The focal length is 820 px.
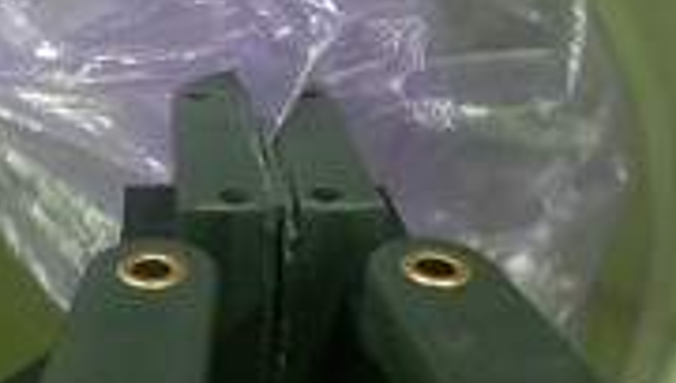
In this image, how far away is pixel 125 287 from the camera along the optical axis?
0.071m

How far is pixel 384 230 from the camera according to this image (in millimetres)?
87

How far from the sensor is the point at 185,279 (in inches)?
2.87

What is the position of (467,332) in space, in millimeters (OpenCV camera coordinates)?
(10, 11, 71)

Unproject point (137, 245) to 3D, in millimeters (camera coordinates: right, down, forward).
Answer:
(-19, 5, 77)

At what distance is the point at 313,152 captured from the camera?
0.093m

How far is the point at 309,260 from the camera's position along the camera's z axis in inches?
3.34

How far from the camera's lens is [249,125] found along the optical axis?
0.097 metres

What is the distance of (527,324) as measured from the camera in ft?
0.237

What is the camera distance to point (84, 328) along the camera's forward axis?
0.064m

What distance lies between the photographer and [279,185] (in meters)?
0.090
